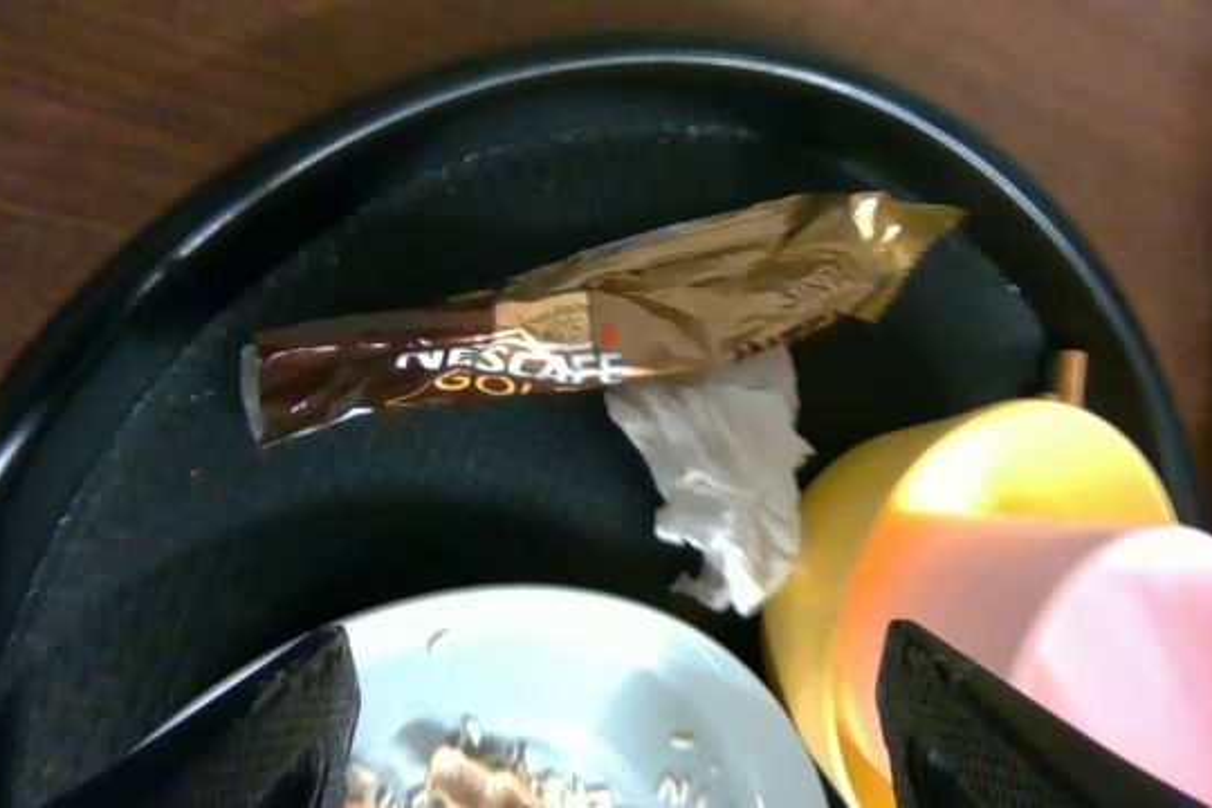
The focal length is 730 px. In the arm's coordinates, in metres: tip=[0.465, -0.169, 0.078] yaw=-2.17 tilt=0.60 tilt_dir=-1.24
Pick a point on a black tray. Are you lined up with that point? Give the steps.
Black tray: pixel (135, 548)
Spot straight below the gripper: (480, 548)
Gap right in the picture ≈ -0.072 m
Gap up in the picture ≈ 0.003 m
Picture right, in the arm's axes = (cos(yaw), sin(yaw)) = (cos(-2.17), sin(-2.17)) = (-0.564, -0.826)
Picture up, in the arm's axes = (-sin(yaw), cos(yaw)) = (0.826, -0.564)
Move = gap right · picture right + gap up · picture up = -0.072 · (-0.564, -0.826) + 0.003 · (0.826, -0.564) = (0.043, 0.058) m
New position = tip + move = (0.465, -0.169) + (0.043, 0.058) = (0.508, -0.111) m
Distance to move = √(0.043² + 0.058²) = 0.072 m
Lined up (within 0.02 m)? 0.072 ≥ 0.02, so no
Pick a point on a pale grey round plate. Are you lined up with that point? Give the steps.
Pale grey round plate: pixel (555, 669)
Spot straight below the gripper: (480, 548)
Gap right in the picture ≈ 0.018 m
Gap up in the picture ≈ -0.029 m
Picture right, in the arm's axes = (cos(yaw), sin(yaw)) = (cos(-2.17), sin(-2.17)) = (-0.564, -0.826)
Picture up, in the arm's axes = (-sin(yaw), cos(yaw)) = (0.826, -0.564)
Move = gap right · picture right + gap up · picture up = 0.018 · (-0.564, -0.826) + (-0.029) · (0.826, -0.564) = (-0.034, 0.001) m
New position = tip + move = (0.465, -0.169) + (-0.034, 0.001) = (0.431, -0.168) m
Distance to move = √((-0.034)² + 0.001²) = 0.034 m
Lined up (within 0.02 m)? 0.034 ≥ 0.02, so no
